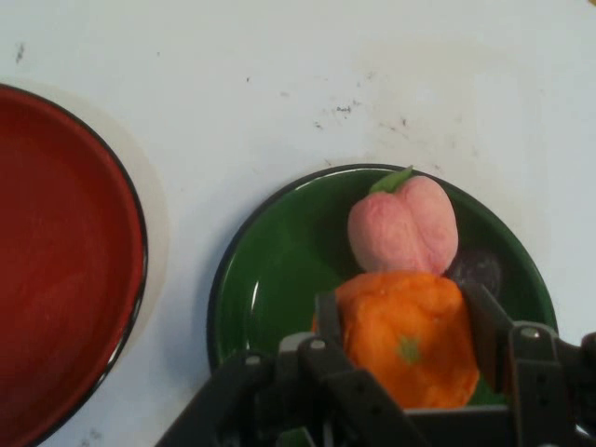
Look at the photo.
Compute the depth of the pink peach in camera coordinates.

It's roughly 0.348 m from the lens.

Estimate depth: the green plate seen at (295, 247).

Roughly 0.389 m.

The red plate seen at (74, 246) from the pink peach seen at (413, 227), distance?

About 0.216 m apart.

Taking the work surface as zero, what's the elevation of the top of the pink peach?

It reaches 0.065 m.

